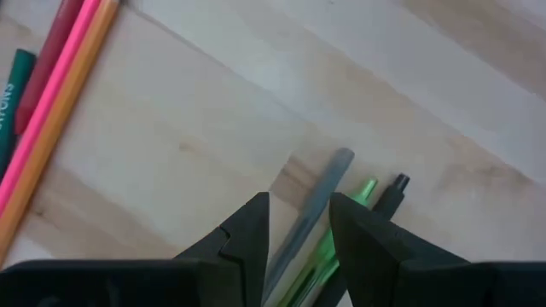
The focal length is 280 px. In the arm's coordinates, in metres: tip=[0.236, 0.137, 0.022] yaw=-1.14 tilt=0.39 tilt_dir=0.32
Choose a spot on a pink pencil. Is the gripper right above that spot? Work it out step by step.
Pink pencil: at (38, 118)
Going straight down, the gripper lands at: (290, 192)
Gap right in the image ≈ -0.130 m
Gap up in the image ≈ 0.039 m
Image right, in the arm's axes = (cos(yaw), sin(yaw)) = (cos(-1.14), sin(-1.14)) = (0.418, -0.909)
Image up, in the arm's axes = (-sin(yaw), cos(yaw)) = (0.909, 0.418)
Move = gap right × image right + gap up × image up = -0.130 × (0.418, -0.909) + 0.039 × (0.909, 0.418) = (-0.019, 0.134) m
New position = tip + move = (0.236, 0.137) + (-0.019, 0.134) = (0.217, 0.271) m
Distance to move = √((-0.019)² + 0.134²) = 0.135 m
Lined up (within 0.02 m)? 0.135 ≥ 0.02, so no
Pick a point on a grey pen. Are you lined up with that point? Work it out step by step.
Grey pen: at (316, 204)
Going straight down, the gripper lands at: (290, 192)
Gap right in the image ≈ 0.014 m
Gap up in the image ≈ -0.006 m
Image right, in the arm's axes = (cos(yaw), sin(yaw)) = (cos(-1.14), sin(-1.14)) = (0.418, -0.909)
Image up, in the arm's axes = (-sin(yaw), cos(yaw)) = (0.909, 0.418)
Move = gap right × image right + gap up × image up = 0.014 × (0.418, -0.909) + (-0.006) × (0.909, 0.418) = (0.000, -0.015) m
New position = tip + move = (0.236, 0.137) + (0.000, -0.015) = (0.236, 0.122) m
Distance to move = √(0.000² + (-0.015)²) = 0.015 m
Lined up (within 0.02 m)? 0.015 < 0.02, so yes
